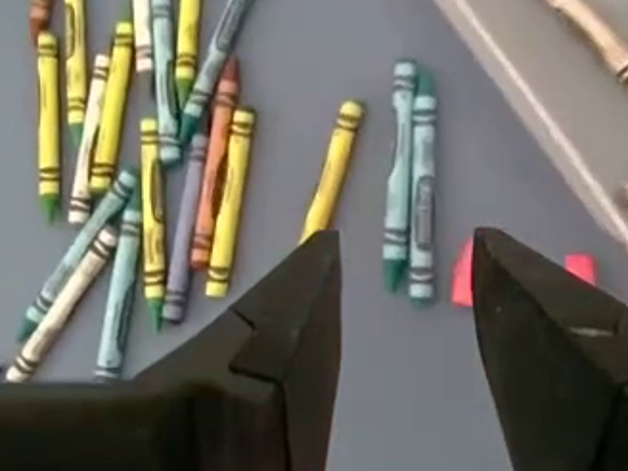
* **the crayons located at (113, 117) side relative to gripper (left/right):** Left.
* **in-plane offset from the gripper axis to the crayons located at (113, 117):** Left by 117 mm; down by 27 mm.
